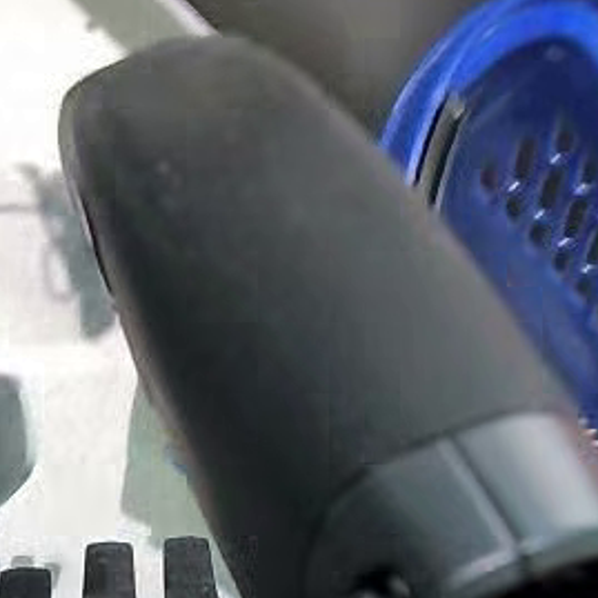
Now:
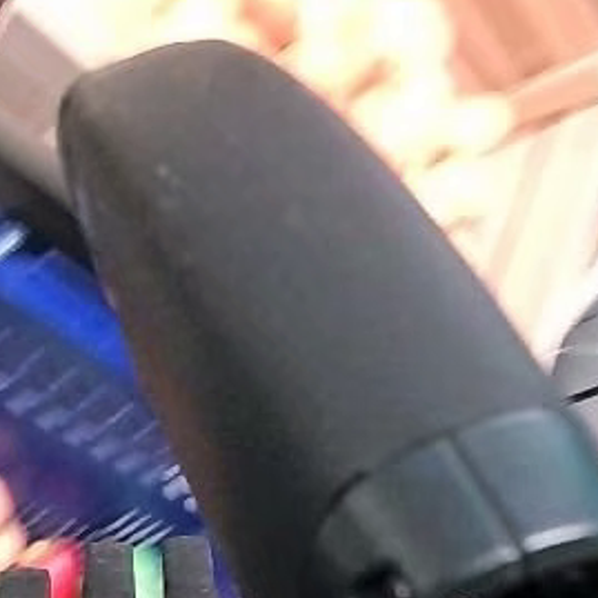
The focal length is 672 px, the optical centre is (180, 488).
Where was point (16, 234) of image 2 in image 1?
out of view
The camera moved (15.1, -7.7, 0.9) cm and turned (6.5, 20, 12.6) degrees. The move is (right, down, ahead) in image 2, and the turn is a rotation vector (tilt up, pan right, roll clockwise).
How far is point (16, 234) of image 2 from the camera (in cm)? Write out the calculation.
In image 1: out of view, so can't triangulate
Depth by eye ≈ 42.5 cm
